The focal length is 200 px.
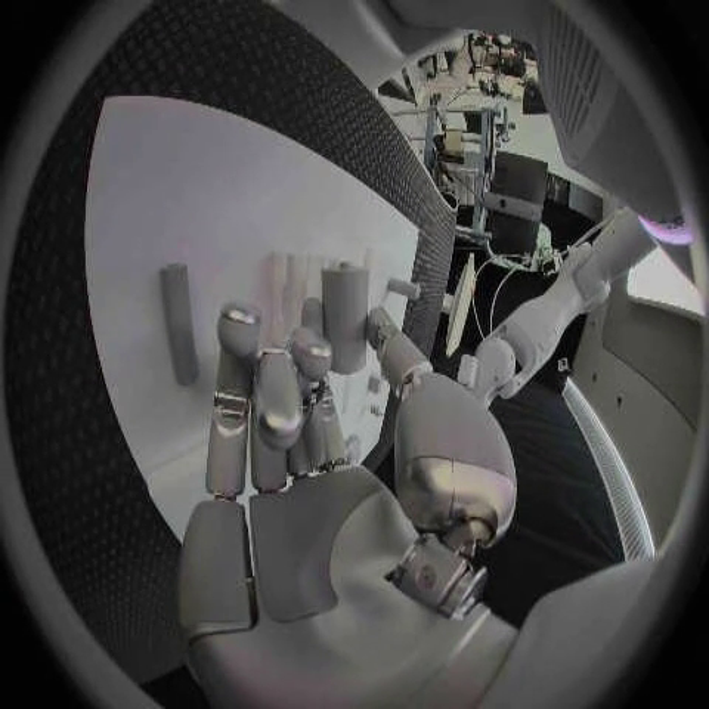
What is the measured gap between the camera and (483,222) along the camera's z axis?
0.915 metres

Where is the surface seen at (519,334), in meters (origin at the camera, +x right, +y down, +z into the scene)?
(0.348, -0.031, 0.317)

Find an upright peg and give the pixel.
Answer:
[347, 316]

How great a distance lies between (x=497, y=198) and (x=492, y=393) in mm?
1008

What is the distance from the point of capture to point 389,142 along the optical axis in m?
0.183

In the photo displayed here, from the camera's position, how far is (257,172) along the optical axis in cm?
9.4

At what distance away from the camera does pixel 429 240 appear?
0.373m

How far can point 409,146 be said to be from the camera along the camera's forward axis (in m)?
0.220

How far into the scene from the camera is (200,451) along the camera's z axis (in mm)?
110

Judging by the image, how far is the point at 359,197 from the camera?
171mm

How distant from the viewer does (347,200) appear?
0.528 ft

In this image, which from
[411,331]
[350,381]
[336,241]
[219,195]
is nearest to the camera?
[219,195]

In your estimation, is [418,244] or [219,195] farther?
[418,244]

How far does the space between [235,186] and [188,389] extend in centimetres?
10.1

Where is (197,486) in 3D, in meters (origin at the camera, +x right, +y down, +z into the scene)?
(-0.114, 0.081, 0.110)

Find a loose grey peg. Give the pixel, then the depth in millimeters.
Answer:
[176, 322], 75 millimeters

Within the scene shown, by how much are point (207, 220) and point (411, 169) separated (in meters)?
0.285

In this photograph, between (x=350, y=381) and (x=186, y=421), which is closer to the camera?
(x=186, y=421)

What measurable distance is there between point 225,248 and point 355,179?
0.131 metres
